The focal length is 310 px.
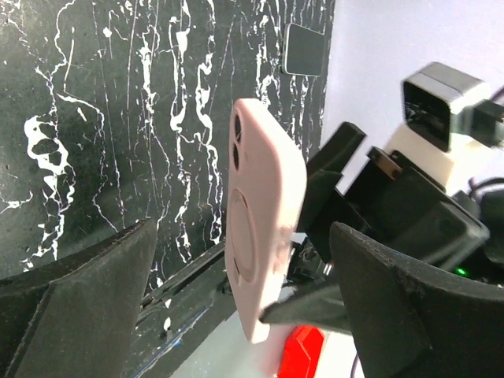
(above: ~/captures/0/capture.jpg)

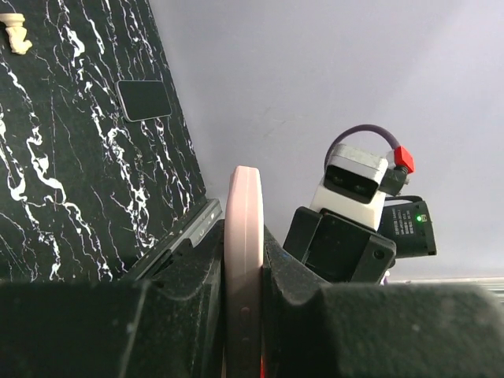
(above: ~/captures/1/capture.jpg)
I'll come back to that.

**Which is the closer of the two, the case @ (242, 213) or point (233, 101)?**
The case @ (242, 213)

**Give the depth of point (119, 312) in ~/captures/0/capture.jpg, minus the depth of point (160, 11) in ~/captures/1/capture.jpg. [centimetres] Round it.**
-56 centimeters

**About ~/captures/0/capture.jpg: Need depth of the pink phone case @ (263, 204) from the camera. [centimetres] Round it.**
15 centimeters

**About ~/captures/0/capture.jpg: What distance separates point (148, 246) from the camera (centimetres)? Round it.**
14 centimeters

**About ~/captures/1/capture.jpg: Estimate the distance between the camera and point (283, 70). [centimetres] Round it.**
65 centimeters

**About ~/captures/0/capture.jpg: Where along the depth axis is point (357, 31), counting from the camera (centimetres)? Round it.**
60 centimeters

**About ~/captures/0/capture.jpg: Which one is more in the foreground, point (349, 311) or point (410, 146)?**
Point (349, 311)

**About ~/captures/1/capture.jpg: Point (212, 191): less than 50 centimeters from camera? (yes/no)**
No

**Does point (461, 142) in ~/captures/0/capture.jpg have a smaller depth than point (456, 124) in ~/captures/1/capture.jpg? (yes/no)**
Yes

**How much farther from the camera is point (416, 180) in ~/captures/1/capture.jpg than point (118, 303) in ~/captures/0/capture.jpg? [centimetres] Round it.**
56 centimeters

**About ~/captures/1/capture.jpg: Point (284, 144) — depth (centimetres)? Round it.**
71 centimeters

